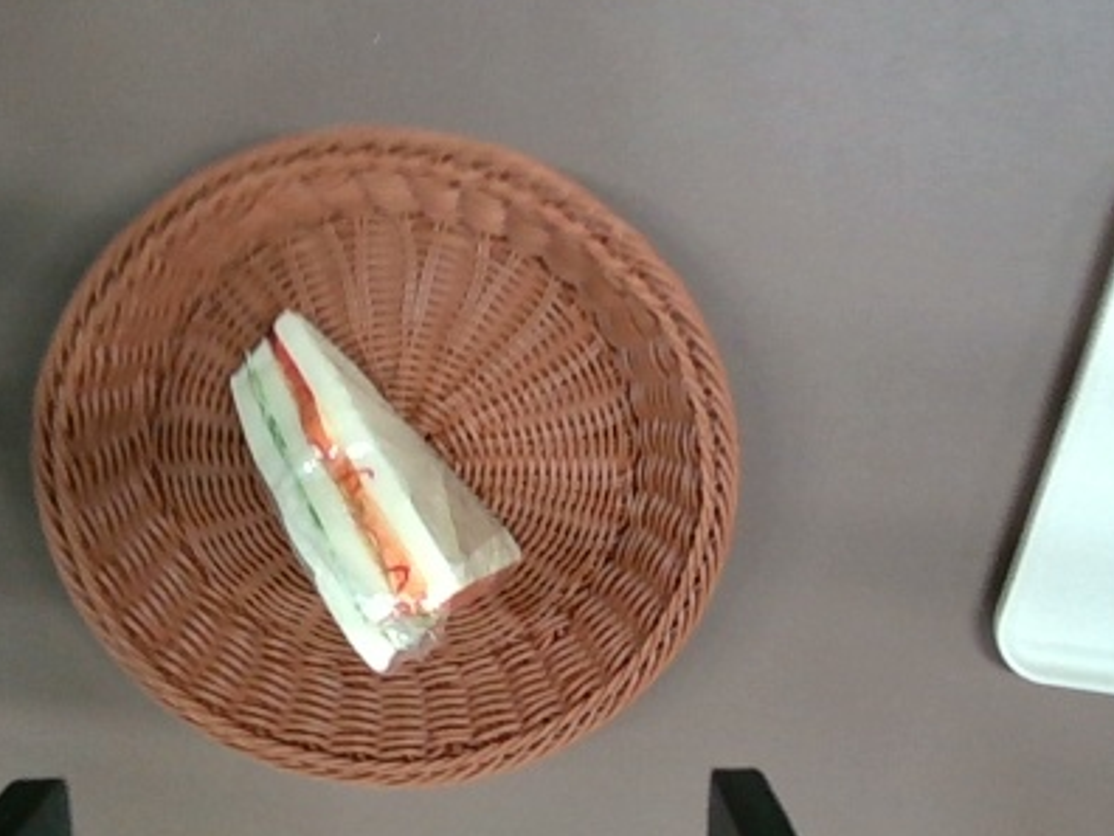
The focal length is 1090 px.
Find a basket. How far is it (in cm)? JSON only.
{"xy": [580, 299], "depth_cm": 47.4}
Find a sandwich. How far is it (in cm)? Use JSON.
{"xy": [361, 491], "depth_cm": 41.7}
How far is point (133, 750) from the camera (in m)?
0.556
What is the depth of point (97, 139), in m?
0.458
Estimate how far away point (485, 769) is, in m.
0.500
